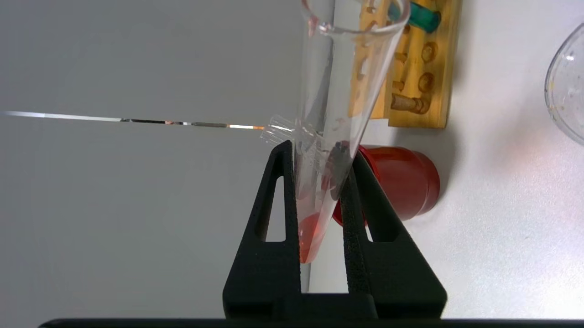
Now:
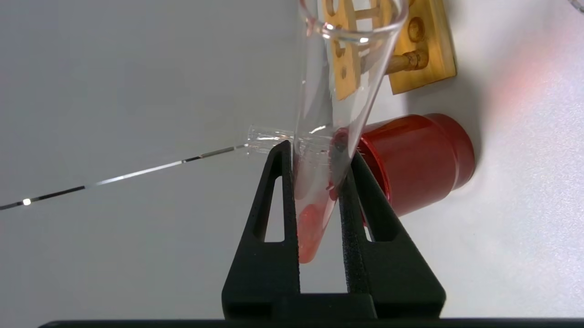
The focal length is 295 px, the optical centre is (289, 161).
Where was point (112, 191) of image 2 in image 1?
[96, 130]
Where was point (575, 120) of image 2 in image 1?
[517, 187]
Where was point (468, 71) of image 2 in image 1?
[454, 128]
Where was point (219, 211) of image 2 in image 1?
[195, 180]
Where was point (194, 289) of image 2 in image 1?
[148, 248]
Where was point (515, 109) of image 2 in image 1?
[480, 167]
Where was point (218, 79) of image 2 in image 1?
[233, 58]
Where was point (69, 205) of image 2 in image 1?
[45, 131]
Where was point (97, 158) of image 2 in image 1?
[91, 93]
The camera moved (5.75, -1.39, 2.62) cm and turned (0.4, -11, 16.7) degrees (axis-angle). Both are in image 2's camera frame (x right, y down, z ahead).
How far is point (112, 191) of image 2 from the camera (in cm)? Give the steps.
Match in image 1: (96, 130)
Lens distortion: small
With the camera's turn undone = (96, 130) rotated by (-0.4, 11, -16.7) degrees = (168, 179)
Shift in x = 168 − 112 = 56 px
Pixels from centre = 168 − 289 = -121 px
Depth = (focal length × move right − pixels from centre × move ahead) ÷ shift = (295 × 5.75 − (-121) × 2.62) ÷ 56 = (1696.25 − (-317.02)) ÷ 56 = 2013.27 ÷ 56 = 36.0 cm
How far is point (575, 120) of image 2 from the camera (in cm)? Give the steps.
Match in image 1: (517, 187)
Lens distortion: small
With the camera's turn undone = (517, 187) rotated by (-0.4, 11, -16.7) degrees = (622, 105)
Shift in x = 622 − 575 = 47 px
Pixels from centre = 622 − 289 = 333 px
Depth = (focal length × move right − pixels from centre × move ahead) ÷ shift = (295 × 5.75 − 333 × 2.62) ÷ 47 = (1696.25 − 872.46) ÷ 47 = 823.79 ÷ 47 = 17.5 cm
